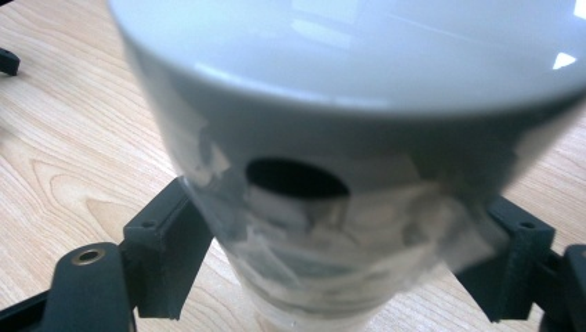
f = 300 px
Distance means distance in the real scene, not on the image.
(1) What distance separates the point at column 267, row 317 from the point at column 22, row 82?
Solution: Straight line: 341mm.
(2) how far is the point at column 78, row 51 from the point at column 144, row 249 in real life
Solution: 368mm
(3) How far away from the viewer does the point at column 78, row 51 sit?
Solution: 334mm.
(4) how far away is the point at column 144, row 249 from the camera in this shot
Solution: Its depth is about 67mm.
